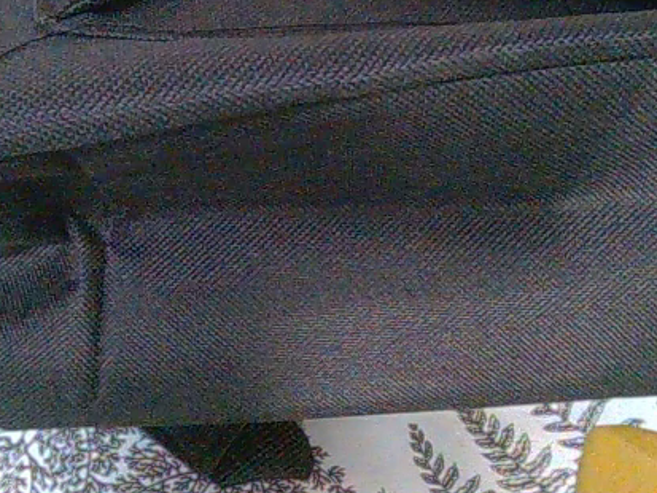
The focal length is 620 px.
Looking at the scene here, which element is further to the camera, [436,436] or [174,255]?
[436,436]

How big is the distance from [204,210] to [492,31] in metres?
0.06

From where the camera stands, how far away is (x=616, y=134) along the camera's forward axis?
0.410 feet

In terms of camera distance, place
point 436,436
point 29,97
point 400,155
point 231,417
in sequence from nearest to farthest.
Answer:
1. point 29,97
2. point 400,155
3. point 231,417
4. point 436,436

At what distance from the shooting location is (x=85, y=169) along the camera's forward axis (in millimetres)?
106

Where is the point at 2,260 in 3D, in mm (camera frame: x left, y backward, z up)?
(70, -127, -3)

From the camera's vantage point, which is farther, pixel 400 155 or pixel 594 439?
pixel 400 155

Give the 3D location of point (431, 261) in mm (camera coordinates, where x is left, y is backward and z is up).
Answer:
(-22, -137, -3)

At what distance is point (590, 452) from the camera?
9.8 cm

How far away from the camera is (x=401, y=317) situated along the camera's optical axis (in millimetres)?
141

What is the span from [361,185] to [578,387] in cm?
7.9

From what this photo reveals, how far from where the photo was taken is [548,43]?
10.9 centimetres

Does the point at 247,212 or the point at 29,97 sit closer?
the point at 29,97

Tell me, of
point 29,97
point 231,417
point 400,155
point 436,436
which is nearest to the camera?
point 29,97

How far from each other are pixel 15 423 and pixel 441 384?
0.348ft

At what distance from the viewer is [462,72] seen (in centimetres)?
10.8

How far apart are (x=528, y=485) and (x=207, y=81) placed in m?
0.14

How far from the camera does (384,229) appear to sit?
0.13 metres

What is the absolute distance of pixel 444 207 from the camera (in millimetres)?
134

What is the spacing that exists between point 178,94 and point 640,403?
6.32 inches

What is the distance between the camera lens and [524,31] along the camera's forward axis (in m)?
0.11

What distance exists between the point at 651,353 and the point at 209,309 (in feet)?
0.35

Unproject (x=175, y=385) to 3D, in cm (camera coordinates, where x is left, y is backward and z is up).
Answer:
(3.5, -14.1, -3.2)
